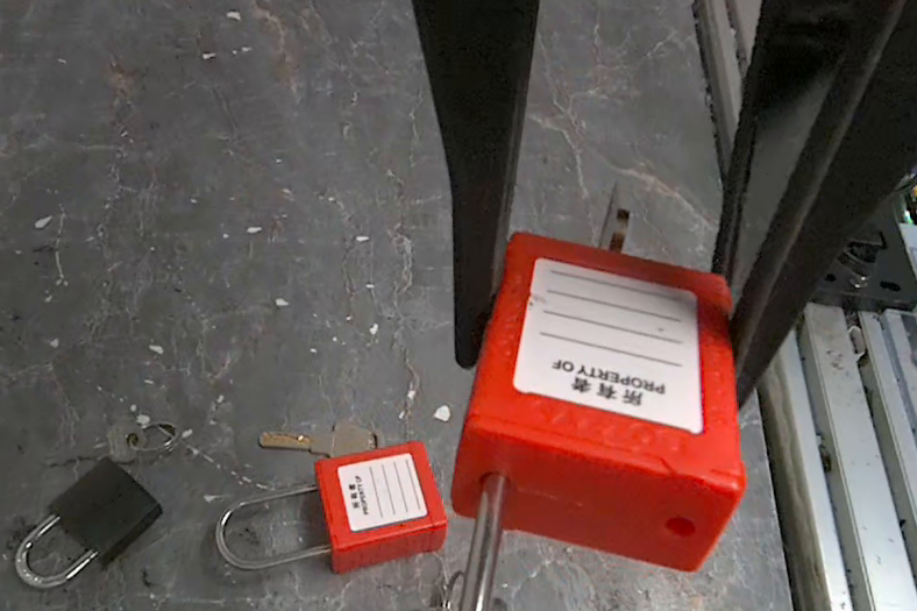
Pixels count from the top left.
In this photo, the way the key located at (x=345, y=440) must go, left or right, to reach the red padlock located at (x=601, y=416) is right.
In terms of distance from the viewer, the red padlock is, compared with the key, closer.
